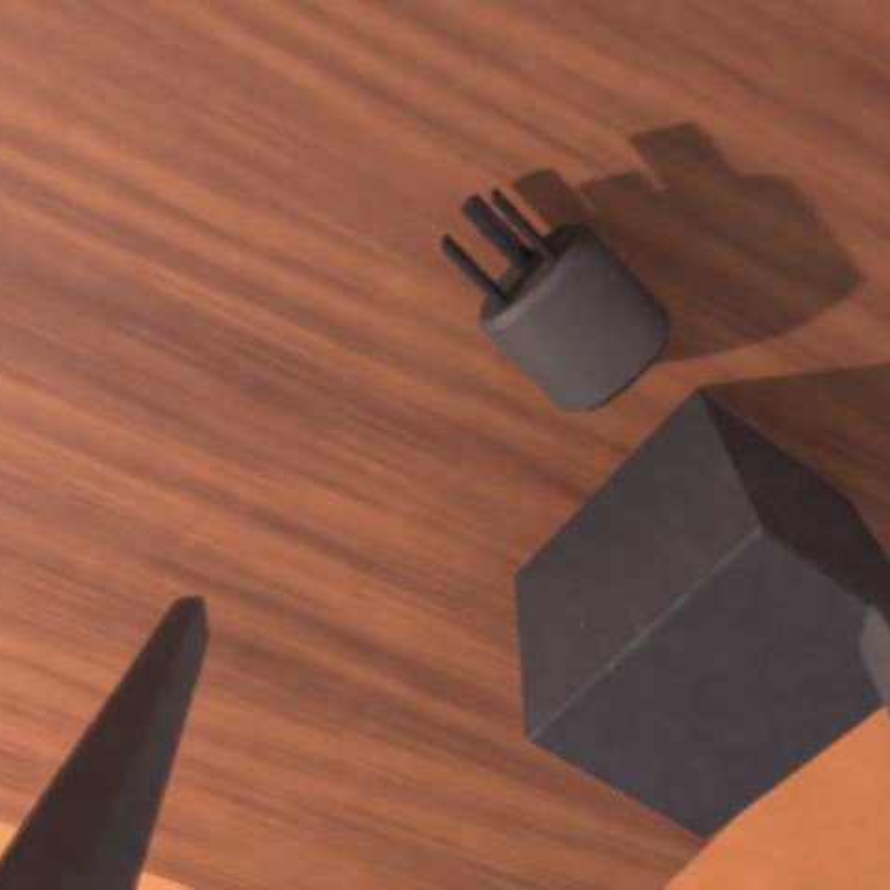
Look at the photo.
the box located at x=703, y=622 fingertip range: 7.6 centimeters.
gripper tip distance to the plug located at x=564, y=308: 8.2 centimeters.
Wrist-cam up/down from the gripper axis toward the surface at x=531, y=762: Down.
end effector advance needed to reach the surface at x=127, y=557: 10.8 centimeters.
